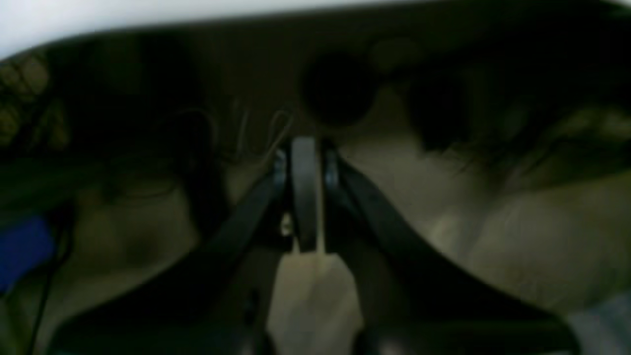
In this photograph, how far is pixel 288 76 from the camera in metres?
0.473
